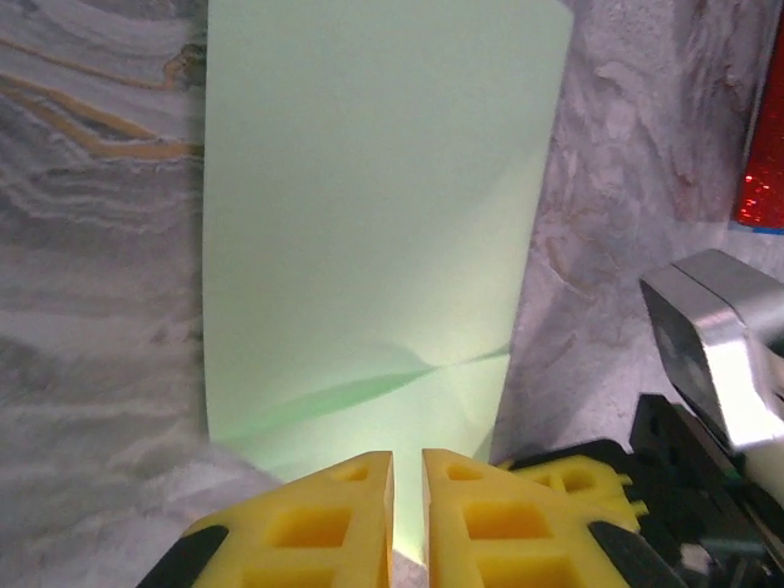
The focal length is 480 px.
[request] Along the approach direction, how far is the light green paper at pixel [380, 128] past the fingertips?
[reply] 46 mm
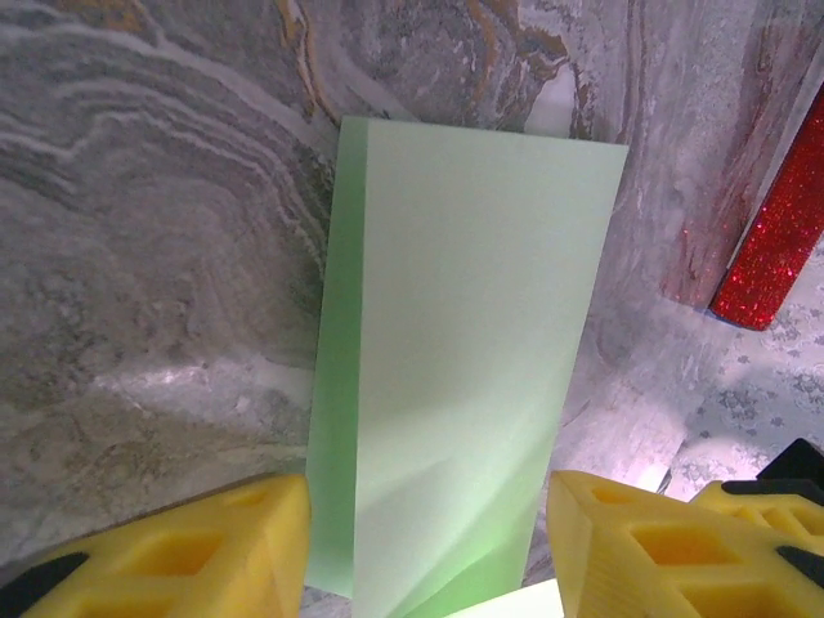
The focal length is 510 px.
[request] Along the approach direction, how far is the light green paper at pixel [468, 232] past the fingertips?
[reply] 23 mm
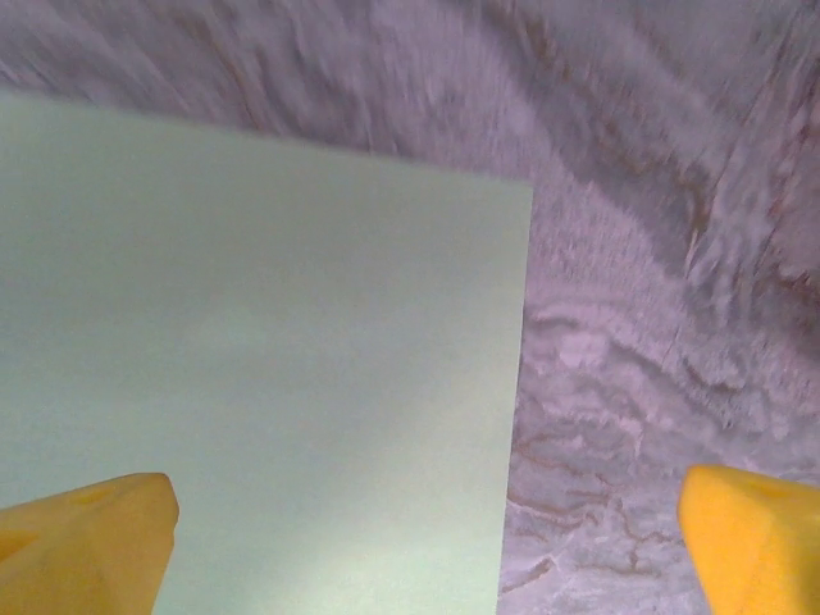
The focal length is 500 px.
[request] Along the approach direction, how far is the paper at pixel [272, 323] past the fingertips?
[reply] 74 mm
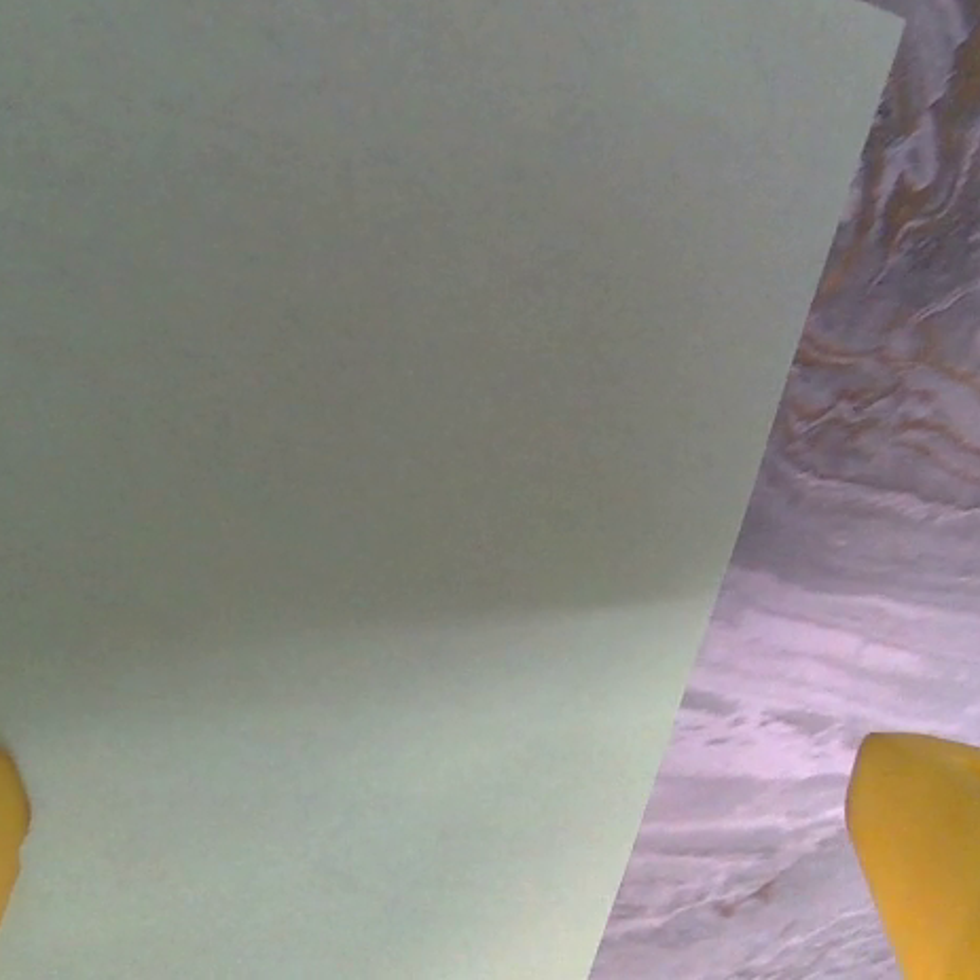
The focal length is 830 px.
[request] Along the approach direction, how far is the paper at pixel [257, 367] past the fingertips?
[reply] 14 mm
